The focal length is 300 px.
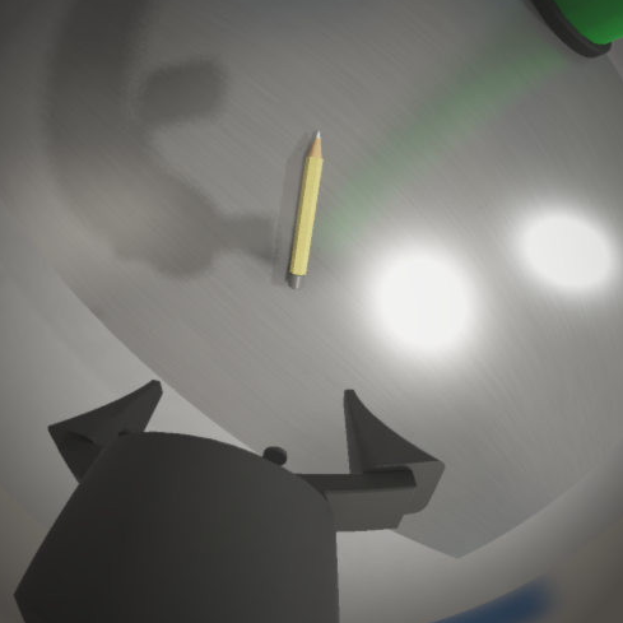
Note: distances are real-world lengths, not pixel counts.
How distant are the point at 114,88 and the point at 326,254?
21.7 cm

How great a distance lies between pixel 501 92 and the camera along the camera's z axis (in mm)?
147

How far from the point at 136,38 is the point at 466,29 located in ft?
0.820

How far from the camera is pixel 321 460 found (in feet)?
0.849

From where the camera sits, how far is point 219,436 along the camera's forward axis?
3.434 feet

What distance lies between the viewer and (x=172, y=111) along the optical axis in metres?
0.164

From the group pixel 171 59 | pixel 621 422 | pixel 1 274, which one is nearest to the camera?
pixel 171 59

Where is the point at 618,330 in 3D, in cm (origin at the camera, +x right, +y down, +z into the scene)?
(32.7, 1.7, 20.2)

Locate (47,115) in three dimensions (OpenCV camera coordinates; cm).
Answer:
(-23.6, -18.1, 15.6)

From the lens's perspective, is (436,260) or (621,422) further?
(621,422)

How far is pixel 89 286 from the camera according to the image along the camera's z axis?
210mm

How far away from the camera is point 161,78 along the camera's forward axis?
0.504 feet

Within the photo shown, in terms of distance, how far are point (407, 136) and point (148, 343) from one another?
249 mm

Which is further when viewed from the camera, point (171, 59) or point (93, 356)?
point (93, 356)

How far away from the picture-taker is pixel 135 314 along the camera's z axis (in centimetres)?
21.7

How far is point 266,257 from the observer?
19.8 cm

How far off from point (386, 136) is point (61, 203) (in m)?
0.264

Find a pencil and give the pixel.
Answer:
(306, 215)
